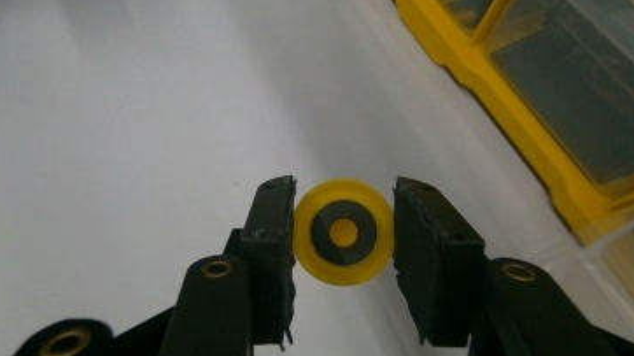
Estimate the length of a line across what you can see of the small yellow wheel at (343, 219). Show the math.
Real size ≈ 2.4 cm
Endpoints: (343, 179), (343, 284)
Apparent size = 284 - 179 = 105 px
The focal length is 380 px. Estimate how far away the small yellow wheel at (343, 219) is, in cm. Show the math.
Distance = focal length · real size / apparent size = 380 · 2.4 / 105 = 8.7 cm
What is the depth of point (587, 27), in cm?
17.8
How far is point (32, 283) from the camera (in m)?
0.199
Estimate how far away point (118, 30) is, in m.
0.268
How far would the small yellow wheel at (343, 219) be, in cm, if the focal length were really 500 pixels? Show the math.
Distance = focal length · real size / apparent size = 500 · 2.4 / 105 = 11.4 cm
